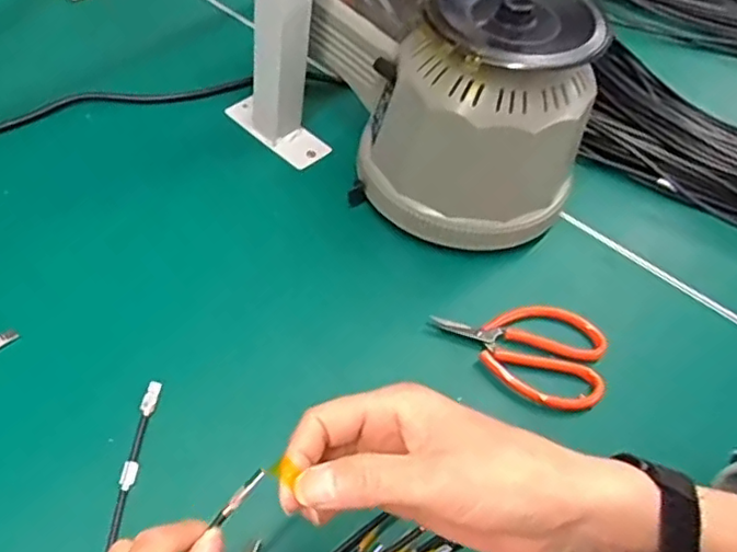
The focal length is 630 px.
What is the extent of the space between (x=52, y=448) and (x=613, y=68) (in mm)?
596

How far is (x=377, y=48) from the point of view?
48.5 cm

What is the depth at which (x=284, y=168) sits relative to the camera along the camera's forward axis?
20.96 inches

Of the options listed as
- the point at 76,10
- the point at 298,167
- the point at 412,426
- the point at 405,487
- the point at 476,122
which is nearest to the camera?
the point at 405,487

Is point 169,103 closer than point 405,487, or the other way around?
point 405,487

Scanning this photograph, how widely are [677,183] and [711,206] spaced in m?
0.031

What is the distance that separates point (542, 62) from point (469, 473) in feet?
0.866

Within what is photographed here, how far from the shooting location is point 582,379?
43.5 centimetres

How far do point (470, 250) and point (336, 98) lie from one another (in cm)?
18.8

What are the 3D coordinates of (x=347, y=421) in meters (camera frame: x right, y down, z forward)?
(-0.010, 0.062, 0.266)

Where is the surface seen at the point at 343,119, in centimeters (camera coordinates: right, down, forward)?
(-2.6, -13.4, 56.1)

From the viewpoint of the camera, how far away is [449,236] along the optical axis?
48.0 centimetres

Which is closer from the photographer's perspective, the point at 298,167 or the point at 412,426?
the point at 412,426

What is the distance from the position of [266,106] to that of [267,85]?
1.9cm

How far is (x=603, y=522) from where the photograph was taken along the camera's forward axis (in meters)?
0.258

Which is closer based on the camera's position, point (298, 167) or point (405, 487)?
point (405, 487)

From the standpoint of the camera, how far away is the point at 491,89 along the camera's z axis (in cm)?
42.0

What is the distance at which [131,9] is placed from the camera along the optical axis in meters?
0.647

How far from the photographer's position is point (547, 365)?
435mm

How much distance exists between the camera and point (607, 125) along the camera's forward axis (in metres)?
0.586

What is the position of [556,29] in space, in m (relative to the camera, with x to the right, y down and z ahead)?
(0.115, -0.155, 0.434)

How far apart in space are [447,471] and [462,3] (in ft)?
1.025

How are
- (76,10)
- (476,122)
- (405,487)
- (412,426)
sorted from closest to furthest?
(405,487)
(412,426)
(476,122)
(76,10)
